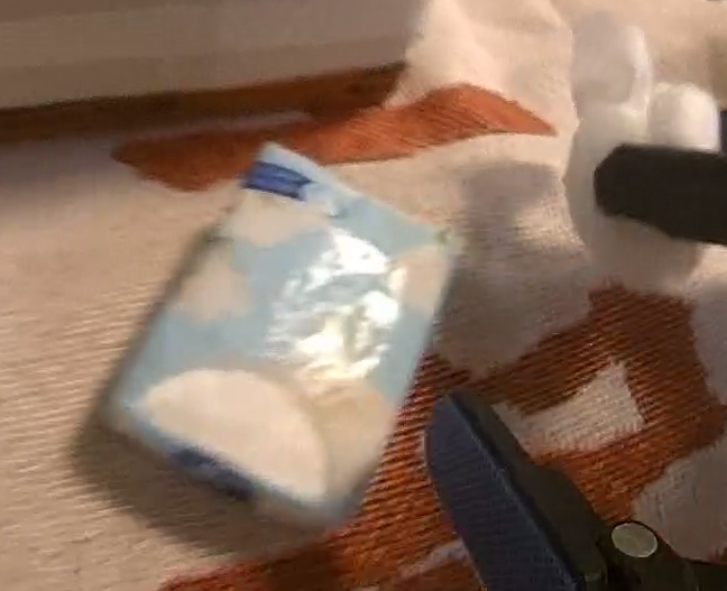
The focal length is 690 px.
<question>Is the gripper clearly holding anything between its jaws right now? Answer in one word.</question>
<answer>No</answer>
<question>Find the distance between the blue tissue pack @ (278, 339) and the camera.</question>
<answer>about 134 millimetres</answer>
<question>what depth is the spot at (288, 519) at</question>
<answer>about 127 millimetres</answer>
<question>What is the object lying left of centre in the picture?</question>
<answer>It looks like a shiny plastic-wrapped pack of tissues.</answer>
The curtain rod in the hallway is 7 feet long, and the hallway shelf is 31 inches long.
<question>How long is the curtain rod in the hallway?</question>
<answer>The curtain rod in the hallway is 7 feet long.</answer>
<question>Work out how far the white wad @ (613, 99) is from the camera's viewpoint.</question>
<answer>about 149 millimetres</answer>
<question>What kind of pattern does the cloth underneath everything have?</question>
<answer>It has bold rusty-orange shapes on a cream background.</answer>
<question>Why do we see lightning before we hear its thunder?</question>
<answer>Light travels through air much faster than sound does, so the flash reaches us first.</answer>
